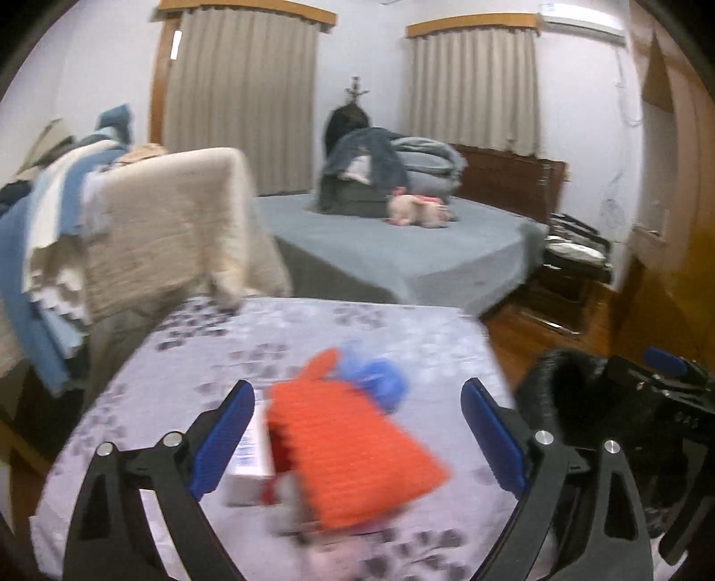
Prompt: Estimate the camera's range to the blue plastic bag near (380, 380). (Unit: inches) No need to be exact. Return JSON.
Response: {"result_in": 11}

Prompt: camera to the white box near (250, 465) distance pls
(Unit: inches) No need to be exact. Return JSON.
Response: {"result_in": 7}

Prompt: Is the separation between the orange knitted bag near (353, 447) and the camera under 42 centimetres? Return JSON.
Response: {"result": true}

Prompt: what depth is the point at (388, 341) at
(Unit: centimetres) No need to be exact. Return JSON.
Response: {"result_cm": 42}

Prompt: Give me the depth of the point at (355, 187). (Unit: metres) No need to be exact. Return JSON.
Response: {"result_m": 1.42}

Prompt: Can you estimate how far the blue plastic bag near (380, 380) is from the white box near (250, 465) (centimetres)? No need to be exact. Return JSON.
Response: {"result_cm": 16}

